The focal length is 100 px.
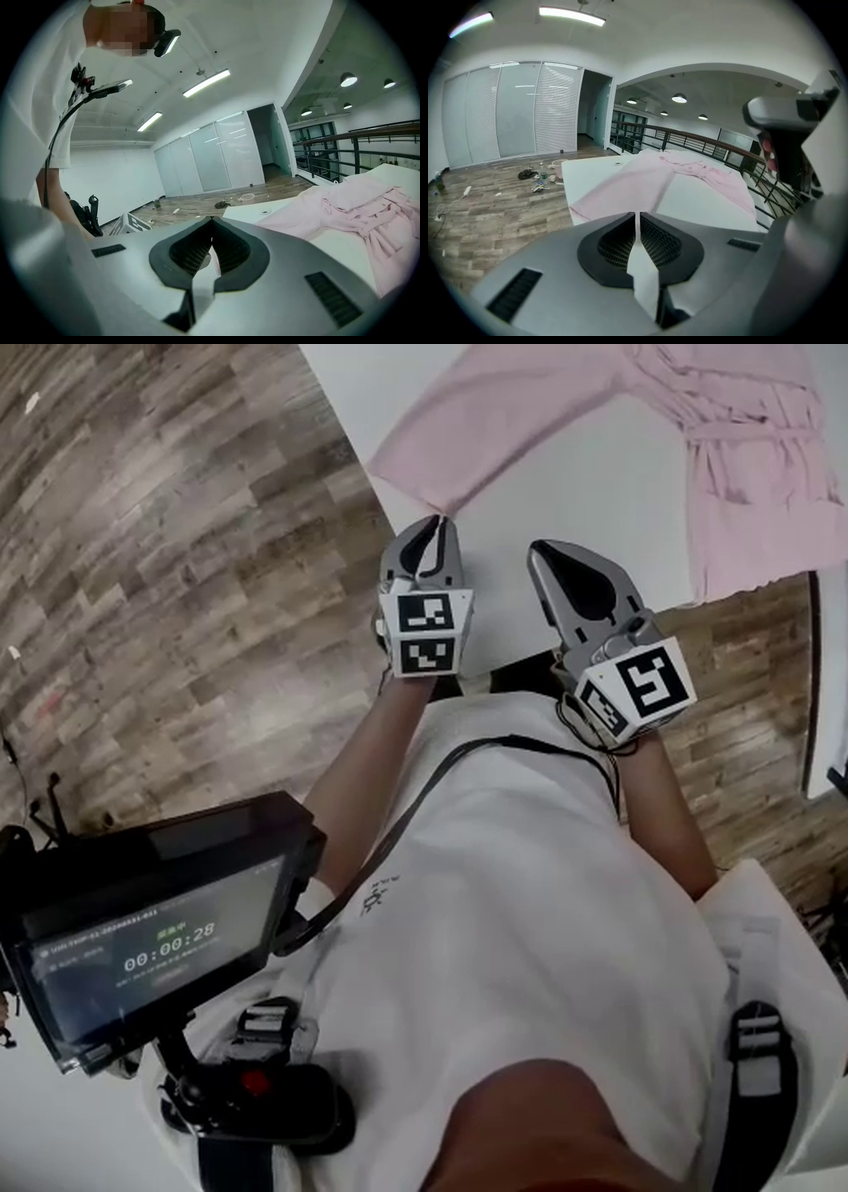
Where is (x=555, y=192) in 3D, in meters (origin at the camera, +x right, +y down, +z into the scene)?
(-1.074, 0.364, 1.059)

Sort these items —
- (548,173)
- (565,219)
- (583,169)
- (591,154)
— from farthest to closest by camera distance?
(591,154) > (548,173) > (565,219) > (583,169)

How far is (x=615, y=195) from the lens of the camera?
0.724 feet

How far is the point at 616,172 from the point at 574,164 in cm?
15.4

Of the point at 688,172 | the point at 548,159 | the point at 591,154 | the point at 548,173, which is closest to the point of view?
the point at 688,172

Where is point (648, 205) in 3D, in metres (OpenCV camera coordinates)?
(0.025, 0.092, 0.212)

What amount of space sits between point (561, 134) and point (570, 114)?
1.950 feet

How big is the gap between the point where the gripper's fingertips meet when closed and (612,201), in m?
0.116

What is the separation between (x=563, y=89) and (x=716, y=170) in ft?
10.511

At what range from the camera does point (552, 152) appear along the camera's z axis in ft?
7.071

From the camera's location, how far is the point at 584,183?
236 millimetres

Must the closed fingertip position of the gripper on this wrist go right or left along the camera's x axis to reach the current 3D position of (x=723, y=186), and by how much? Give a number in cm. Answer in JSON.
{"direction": "right", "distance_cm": 35.6}

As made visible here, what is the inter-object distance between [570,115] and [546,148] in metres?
1.060

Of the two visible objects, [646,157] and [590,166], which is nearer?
[590,166]

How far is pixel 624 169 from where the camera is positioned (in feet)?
1.080

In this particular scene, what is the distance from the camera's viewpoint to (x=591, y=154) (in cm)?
252.3

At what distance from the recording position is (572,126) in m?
2.283

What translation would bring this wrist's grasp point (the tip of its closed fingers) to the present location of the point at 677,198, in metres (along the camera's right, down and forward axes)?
(0.103, 0.038, 0.140)

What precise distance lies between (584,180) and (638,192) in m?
0.147

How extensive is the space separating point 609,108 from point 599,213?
3.192m

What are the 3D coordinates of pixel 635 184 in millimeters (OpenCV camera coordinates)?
(-4, 55, 274)

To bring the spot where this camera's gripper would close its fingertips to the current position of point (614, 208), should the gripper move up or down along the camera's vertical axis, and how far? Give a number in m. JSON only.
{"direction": "down", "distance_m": 0.035}

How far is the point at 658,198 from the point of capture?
23.7 centimetres

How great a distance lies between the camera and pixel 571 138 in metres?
2.385

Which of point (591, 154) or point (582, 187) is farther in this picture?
point (591, 154)

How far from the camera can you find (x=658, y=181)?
1.007ft

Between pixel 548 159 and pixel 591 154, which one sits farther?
pixel 591 154
